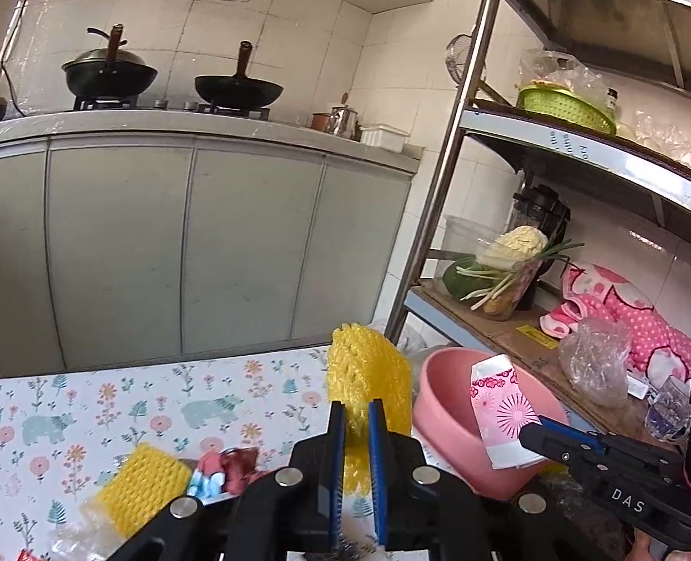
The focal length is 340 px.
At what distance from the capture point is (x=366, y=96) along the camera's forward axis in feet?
4.685

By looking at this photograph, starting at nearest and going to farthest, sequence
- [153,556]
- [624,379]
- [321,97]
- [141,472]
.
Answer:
[153,556] < [141,472] < [624,379] < [321,97]

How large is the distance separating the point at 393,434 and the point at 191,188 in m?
0.882

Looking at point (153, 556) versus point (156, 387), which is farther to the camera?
point (156, 387)

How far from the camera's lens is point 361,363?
13.9 cm

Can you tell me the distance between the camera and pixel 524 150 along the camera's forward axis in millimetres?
771

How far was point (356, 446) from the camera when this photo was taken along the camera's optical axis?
0.384ft

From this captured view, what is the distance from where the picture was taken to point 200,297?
0.955 metres

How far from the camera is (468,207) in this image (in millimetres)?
1045

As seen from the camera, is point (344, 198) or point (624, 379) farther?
point (344, 198)

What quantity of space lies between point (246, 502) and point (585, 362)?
0.521 metres

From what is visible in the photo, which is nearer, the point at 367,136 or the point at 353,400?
the point at 353,400

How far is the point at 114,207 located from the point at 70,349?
0.432 metres

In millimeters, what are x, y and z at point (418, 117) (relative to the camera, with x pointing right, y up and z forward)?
(271, 637, 1200)

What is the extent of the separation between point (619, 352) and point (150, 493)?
2.196 feet

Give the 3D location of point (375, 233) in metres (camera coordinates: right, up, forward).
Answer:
(0.108, 0.171, 1.239)

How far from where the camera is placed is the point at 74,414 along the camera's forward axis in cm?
24.1

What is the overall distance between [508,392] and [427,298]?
46.7cm

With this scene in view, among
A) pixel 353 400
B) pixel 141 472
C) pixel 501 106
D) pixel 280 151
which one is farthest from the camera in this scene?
pixel 280 151

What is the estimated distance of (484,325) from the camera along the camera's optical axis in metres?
0.599

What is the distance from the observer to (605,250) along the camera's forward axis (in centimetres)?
68.5

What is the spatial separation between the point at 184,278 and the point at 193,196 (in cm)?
23.3

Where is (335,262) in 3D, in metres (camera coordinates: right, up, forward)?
(-0.035, 0.064, 1.191)
